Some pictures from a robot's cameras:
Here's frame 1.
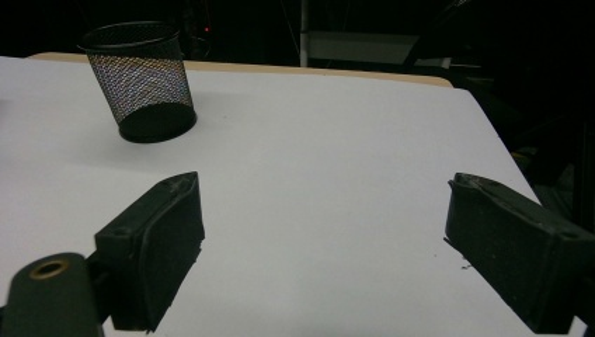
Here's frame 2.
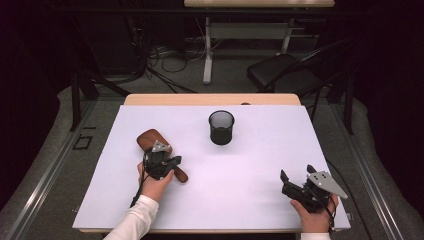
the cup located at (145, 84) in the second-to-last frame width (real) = 75 millimeters.
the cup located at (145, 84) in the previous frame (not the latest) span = 127 millimeters.
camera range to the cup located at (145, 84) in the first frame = 280 millimeters.
